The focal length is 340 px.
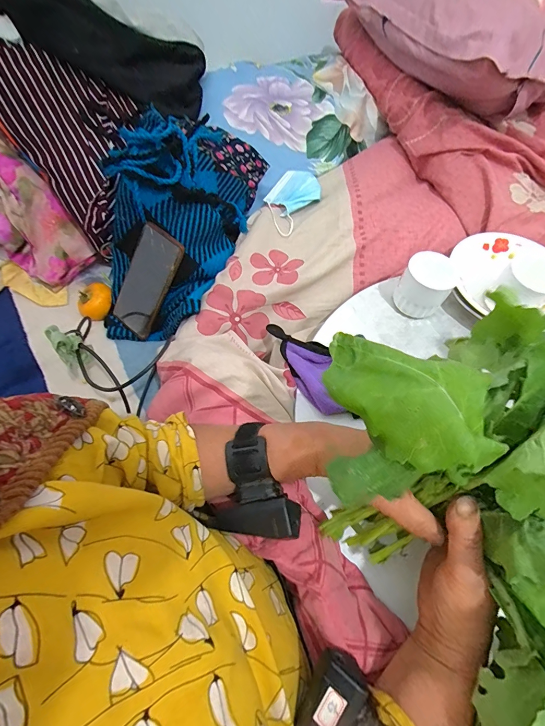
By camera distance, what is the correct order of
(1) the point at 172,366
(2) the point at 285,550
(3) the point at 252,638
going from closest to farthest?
(3) the point at 252,638, (2) the point at 285,550, (1) the point at 172,366

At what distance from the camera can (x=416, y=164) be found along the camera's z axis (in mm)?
581

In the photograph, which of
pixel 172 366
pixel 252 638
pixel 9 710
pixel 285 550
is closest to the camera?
pixel 9 710

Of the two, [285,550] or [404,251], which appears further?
[404,251]

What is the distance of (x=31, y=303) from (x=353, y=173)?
0.596 meters

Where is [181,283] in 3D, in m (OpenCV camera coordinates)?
(-0.135, -0.117, 0.502)

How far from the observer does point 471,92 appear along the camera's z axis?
0.544 meters

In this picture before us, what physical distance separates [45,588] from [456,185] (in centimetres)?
67.2

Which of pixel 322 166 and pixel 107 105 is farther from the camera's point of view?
pixel 322 166

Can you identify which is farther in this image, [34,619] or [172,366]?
[172,366]

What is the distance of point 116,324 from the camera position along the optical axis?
546 millimetres

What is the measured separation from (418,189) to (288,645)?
635mm

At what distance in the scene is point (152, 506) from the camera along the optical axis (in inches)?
9.47

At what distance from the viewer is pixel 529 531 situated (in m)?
0.205

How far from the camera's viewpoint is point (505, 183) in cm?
53.4

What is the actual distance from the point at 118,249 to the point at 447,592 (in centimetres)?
58.1

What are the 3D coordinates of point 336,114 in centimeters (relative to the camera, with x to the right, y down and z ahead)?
(12.2, -47.3, 64.6)

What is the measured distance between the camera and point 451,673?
22.6 centimetres

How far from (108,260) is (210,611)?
0.523 meters

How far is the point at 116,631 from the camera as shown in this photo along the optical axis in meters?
0.176

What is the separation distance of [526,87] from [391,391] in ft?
2.239

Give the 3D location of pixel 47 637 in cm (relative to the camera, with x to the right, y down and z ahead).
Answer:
(-10.1, 12.3, 15.3)

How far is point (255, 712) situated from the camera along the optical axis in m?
0.201
